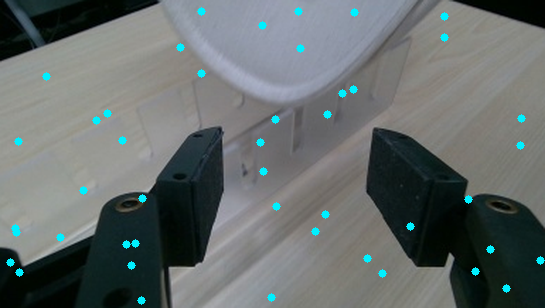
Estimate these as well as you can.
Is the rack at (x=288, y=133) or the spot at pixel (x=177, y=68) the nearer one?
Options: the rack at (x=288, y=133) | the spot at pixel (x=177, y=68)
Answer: the rack at (x=288, y=133)
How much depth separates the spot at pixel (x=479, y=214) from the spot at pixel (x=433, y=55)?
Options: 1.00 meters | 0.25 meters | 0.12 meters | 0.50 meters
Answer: 0.25 meters
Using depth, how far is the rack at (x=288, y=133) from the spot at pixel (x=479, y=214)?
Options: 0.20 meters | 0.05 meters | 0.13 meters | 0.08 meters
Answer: 0.13 meters
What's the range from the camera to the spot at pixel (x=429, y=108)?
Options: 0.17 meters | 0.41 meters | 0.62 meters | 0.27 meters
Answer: 0.27 meters
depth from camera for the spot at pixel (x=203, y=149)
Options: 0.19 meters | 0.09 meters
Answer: 0.09 meters
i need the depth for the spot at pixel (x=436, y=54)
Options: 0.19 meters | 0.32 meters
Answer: 0.32 meters
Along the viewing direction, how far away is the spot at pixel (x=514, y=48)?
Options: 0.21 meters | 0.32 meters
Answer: 0.32 meters
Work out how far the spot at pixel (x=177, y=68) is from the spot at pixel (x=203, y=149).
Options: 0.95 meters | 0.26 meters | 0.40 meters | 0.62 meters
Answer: 0.26 meters
